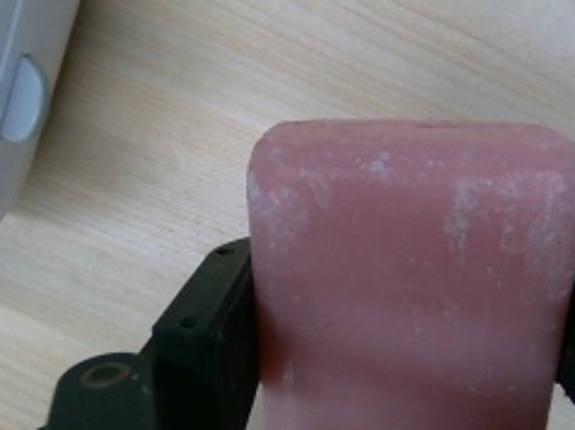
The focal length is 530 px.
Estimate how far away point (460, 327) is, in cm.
8.2
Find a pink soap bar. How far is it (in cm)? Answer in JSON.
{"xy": [419, 216], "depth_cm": 7.6}
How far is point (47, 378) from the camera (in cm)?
18.9
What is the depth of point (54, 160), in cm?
16.8
